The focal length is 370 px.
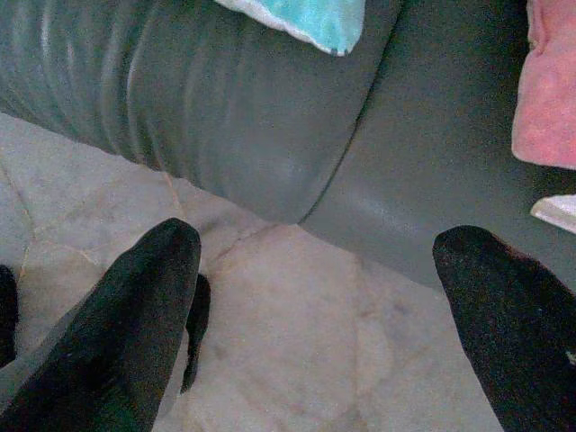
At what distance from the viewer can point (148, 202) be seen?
0.651 meters

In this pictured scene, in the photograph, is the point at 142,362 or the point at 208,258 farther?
the point at 208,258

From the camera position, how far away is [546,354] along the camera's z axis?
0.061 metres

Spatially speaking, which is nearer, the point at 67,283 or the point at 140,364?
the point at 140,364

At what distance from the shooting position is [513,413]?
69 mm

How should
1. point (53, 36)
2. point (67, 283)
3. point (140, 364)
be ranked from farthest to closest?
point (67, 283) > point (53, 36) > point (140, 364)

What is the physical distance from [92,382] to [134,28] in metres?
0.209

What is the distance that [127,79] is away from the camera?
21.2cm

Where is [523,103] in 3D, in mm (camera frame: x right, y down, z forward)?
(129, -60, 195)

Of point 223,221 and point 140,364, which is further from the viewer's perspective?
point 223,221

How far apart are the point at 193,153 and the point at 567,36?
0.217 m

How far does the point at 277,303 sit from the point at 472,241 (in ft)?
1.945

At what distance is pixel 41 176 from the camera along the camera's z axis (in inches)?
25.21

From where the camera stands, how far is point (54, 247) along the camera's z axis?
63.3cm

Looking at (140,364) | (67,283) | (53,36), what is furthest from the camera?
(67,283)

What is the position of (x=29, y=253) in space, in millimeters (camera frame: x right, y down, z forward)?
(-457, 71, 628)

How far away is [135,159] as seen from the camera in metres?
0.250

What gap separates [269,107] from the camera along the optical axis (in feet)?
0.714

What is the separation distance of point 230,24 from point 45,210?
0.592m

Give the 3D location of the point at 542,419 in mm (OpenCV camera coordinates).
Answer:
(44, 36, 62)

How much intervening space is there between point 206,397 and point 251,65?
23.75 inches

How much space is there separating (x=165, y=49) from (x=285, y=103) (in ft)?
0.252

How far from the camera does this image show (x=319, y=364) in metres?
0.650
